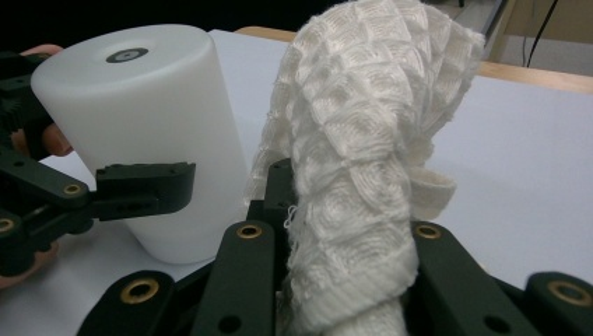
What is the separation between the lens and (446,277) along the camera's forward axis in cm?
6.1

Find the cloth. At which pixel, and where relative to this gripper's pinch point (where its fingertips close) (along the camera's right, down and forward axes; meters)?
[362,174], offset (0.005, -0.005, -0.051)

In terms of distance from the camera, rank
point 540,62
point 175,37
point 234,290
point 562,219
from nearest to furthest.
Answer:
point 234,290
point 175,37
point 562,219
point 540,62

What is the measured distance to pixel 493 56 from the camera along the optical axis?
145.0cm

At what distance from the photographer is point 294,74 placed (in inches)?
3.47

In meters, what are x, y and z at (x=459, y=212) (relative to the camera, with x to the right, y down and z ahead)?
(0.111, 0.030, 0.206)

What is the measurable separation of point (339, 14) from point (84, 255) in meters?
0.227

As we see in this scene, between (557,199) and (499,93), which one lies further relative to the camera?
(499,93)

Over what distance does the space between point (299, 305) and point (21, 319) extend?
0.208 metres

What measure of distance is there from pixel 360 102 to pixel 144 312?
0.058 metres

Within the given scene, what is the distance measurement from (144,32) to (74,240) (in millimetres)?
160

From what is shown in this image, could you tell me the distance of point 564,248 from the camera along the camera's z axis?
0.590 feet

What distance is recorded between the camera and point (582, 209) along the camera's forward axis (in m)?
0.199

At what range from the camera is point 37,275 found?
0.201 meters

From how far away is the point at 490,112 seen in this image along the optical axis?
28.9cm

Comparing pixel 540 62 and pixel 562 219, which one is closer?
pixel 562 219

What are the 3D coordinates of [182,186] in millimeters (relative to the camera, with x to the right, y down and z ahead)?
(-51, 9, 138)

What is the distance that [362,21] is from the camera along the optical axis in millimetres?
78
